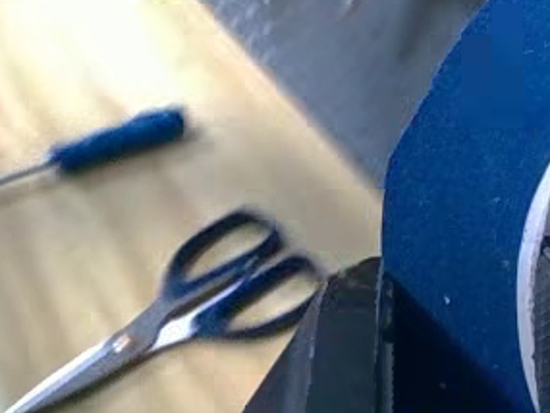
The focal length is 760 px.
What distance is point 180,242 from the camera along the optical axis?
457 millimetres

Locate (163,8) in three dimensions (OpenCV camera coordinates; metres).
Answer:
(-0.087, -0.157, 0.625)

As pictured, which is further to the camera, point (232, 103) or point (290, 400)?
point (232, 103)

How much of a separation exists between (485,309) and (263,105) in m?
0.460

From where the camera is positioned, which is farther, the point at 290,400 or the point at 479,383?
the point at 479,383

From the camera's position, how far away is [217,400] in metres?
0.385

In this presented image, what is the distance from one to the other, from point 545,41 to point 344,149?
410 mm

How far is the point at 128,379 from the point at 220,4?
31.6 cm

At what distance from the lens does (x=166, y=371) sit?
1.301ft

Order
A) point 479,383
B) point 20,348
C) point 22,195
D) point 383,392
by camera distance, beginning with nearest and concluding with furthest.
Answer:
point 383,392, point 479,383, point 20,348, point 22,195

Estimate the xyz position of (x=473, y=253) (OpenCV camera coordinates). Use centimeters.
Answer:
(2.5, 0.6, 9.3)

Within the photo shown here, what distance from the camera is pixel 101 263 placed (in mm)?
446

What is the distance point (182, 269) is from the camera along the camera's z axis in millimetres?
440

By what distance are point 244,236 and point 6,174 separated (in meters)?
0.150

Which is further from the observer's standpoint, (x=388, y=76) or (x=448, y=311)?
(x=388, y=76)

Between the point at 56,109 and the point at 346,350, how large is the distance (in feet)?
1.620

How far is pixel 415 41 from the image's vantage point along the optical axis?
383 mm

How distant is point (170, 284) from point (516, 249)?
0.351 metres

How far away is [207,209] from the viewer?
1.559ft

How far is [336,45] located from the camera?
463 millimetres

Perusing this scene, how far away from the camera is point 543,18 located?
9.4 cm

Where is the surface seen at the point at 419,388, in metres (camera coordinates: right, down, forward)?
(0.018, 0.023, 0.094)

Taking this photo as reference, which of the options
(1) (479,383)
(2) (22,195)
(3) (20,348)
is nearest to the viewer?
(1) (479,383)
